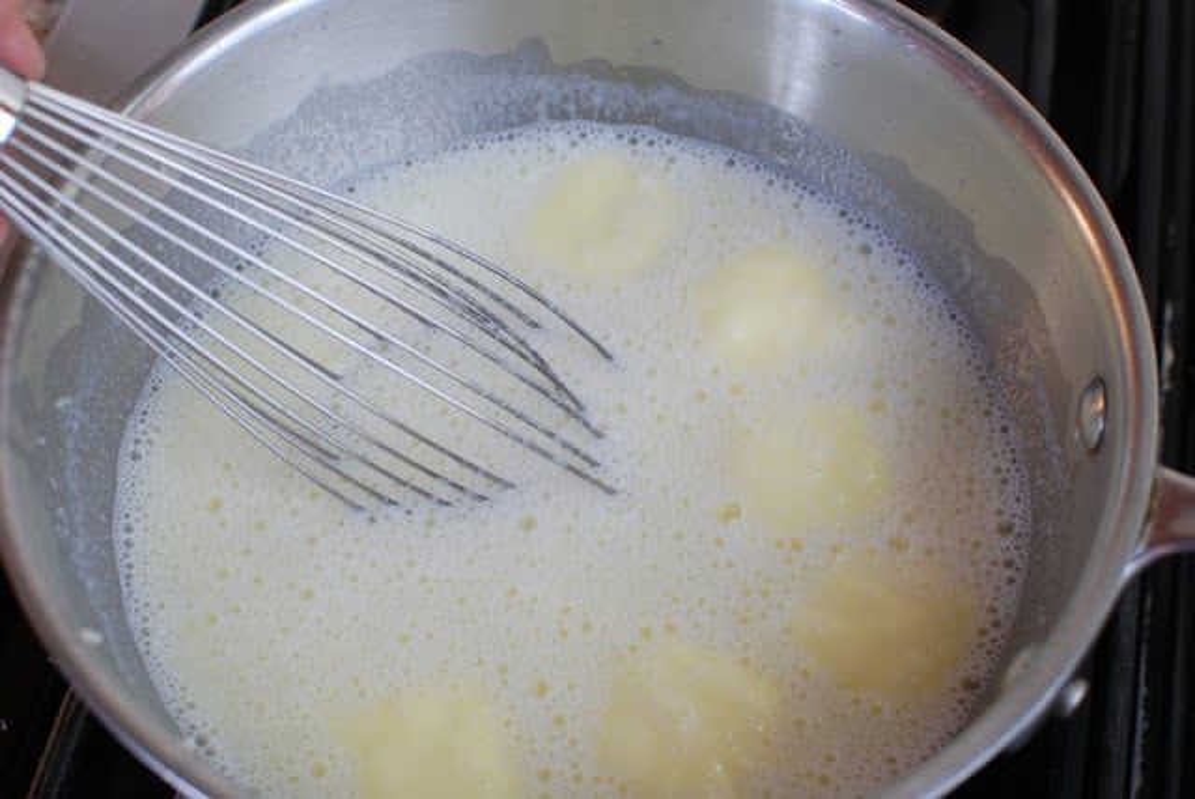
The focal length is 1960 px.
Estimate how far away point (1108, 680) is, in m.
0.423
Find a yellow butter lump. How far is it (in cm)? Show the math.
Position in the image: (887, 626)
Endpoints: (794, 618), (975, 633)
Size in the image = √((975 − 794)² + (633 − 618)²) = 182 px
True size ≈ 4.0 cm
Depth = focal length × true size / size in the image = 1960 × 4.0 / 182 = 43.1 cm
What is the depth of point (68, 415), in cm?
44.5
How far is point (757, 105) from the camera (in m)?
0.491
